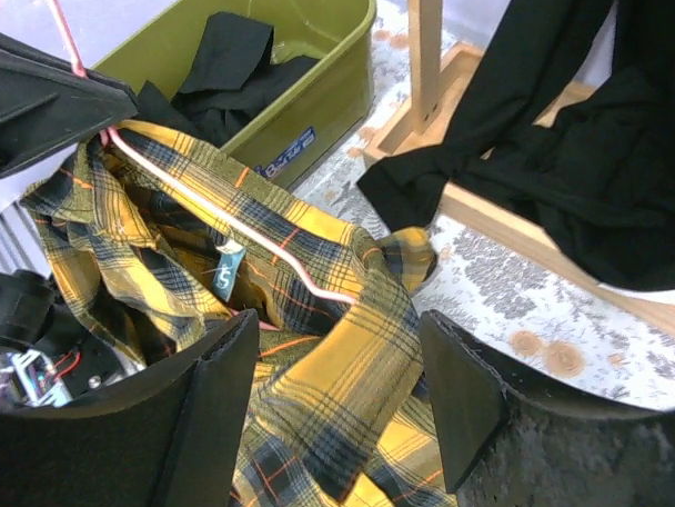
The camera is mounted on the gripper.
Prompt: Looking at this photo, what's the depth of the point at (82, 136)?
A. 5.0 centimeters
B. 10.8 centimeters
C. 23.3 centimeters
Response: C

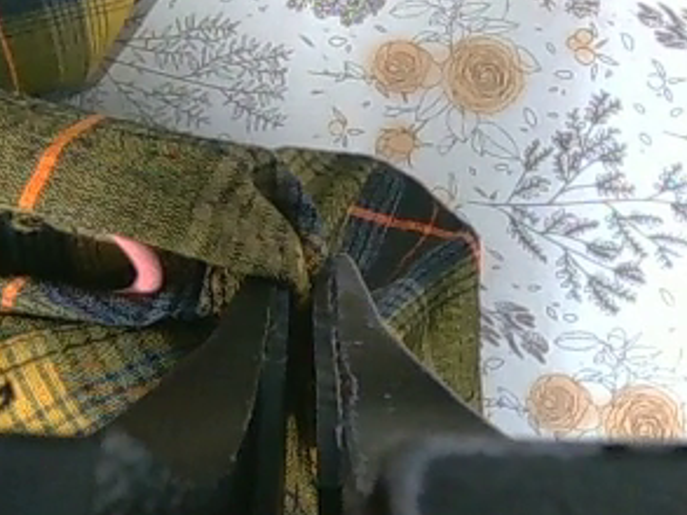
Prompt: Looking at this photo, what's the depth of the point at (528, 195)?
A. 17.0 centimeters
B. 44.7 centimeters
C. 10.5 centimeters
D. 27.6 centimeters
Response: B

